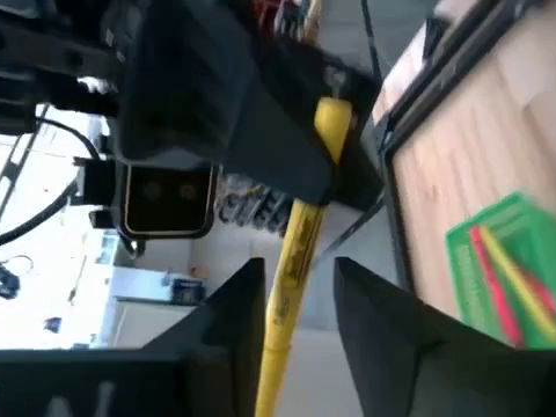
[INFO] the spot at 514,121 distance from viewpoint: 47.2 centimetres
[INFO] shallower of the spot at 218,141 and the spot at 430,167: the spot at 218,141
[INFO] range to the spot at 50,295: 360.1 centimetres
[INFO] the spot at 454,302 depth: 51.1 centimetres
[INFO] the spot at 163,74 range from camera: 12.2 centimetres
